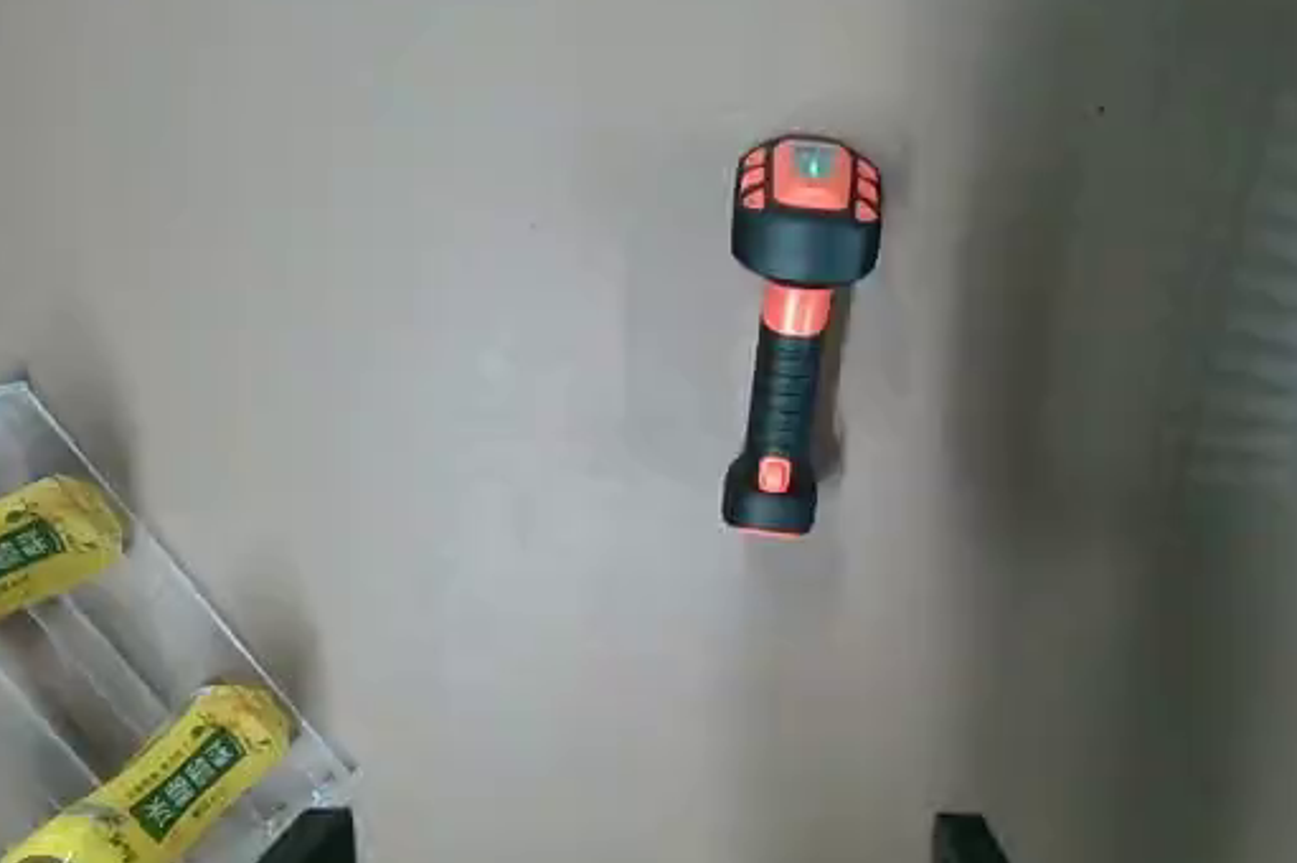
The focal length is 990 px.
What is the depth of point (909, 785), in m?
0.606
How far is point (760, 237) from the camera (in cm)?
44.8
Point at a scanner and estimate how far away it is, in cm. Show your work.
Position in the image: (780, 338)
Edges: (782, 535), (813, 135)
Span in pixels = sqrt((813 - 782)^2 + (535 - 135)^2) = 401 px
Real span ≈ 19.6 cm
Depth = focal length * real span / span in pixels = 990 * 19.6 / 401 = 48.4 cm
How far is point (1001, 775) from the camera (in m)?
0.599
